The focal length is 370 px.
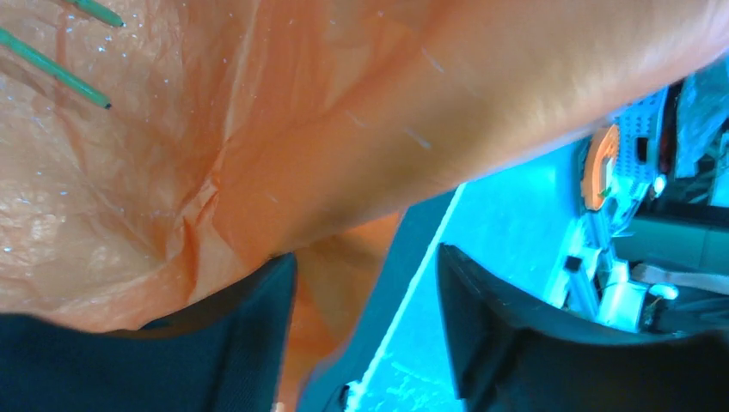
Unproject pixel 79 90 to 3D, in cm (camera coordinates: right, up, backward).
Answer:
(-11.7, 4.6, -14.7)

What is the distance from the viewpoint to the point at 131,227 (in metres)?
0.165

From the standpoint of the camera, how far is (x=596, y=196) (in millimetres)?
622

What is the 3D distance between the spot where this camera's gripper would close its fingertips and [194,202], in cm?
9.6

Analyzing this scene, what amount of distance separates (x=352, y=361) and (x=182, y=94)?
0.225 meters

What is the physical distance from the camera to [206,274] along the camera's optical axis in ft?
0.633

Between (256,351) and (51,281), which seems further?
(51,281)

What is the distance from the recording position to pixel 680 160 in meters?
0.644

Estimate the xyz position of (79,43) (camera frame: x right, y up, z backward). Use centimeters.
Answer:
(-11.5, 6.5, -14.5)

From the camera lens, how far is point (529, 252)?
522mm

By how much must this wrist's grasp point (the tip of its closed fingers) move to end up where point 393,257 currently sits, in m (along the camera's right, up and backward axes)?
(0.019, -0.025, -0.165)

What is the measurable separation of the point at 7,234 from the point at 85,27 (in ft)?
0.280

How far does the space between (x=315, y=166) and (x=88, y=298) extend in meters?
0.120

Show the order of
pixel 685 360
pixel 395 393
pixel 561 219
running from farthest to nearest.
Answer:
pixel 561 219 → pixel 395 393 → pixel 685 360

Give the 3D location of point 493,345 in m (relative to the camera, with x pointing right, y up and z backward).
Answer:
(0.030, -0.035, -0.091)

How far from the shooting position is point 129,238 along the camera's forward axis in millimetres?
165

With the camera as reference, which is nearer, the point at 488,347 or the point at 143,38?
the point at 488,347

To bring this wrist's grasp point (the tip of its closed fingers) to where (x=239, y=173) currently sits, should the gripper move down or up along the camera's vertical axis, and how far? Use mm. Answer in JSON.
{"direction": "up", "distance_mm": 36}

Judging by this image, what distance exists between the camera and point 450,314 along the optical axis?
134 mm

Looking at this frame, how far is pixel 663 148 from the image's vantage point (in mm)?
646

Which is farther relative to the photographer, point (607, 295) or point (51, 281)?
point (607, 295)

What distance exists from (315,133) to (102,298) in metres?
0.125

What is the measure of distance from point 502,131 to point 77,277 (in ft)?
0.575

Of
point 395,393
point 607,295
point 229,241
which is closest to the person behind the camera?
point 229,241

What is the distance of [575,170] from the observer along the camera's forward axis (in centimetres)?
60.3

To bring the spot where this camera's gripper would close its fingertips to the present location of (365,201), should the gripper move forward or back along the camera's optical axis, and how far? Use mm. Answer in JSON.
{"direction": "back", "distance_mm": 25}
